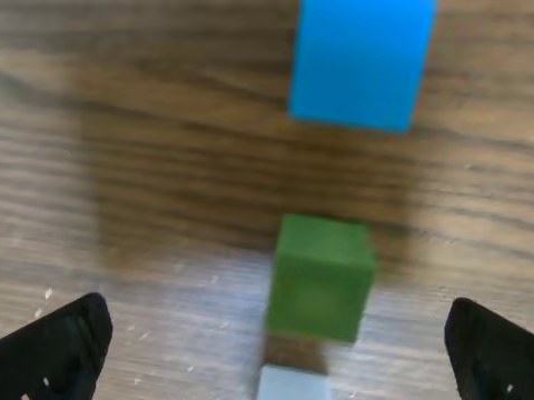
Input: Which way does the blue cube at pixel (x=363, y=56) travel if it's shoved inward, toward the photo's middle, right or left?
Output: Left
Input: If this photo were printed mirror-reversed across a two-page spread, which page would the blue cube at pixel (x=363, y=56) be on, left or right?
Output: Left
